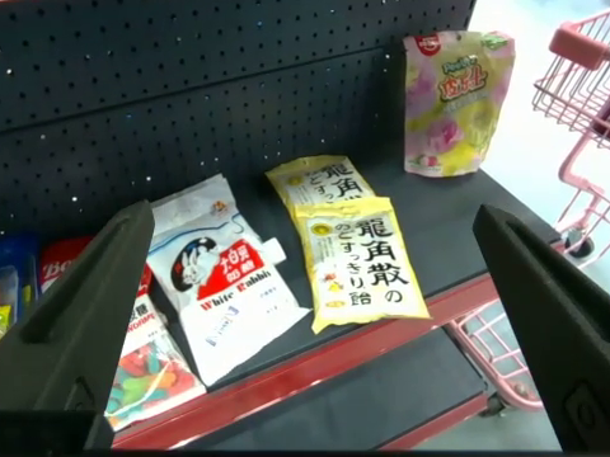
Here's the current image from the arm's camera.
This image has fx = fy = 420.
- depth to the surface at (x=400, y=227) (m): 0.577
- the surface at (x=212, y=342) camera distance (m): 0.427
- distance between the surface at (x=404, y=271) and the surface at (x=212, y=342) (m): 0.236
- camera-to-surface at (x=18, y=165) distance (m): 0.458
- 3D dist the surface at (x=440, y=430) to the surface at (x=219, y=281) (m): 0.607
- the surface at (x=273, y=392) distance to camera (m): 0.444
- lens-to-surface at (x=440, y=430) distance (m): 0.811
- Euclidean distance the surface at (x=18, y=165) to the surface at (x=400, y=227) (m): 0.480
